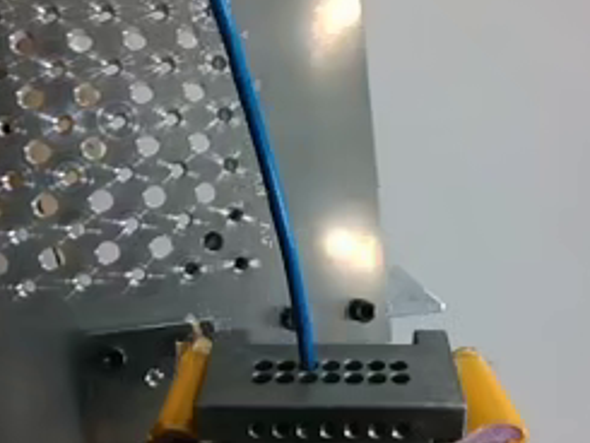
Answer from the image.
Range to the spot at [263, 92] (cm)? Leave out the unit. 29.5
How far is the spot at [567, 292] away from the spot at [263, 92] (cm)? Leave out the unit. 18.7
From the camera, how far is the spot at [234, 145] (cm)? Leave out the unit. 29.2
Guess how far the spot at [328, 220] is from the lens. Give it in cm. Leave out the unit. 30.0
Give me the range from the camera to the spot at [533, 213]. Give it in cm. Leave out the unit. 35.8
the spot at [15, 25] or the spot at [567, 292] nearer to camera spot at [15, 25]
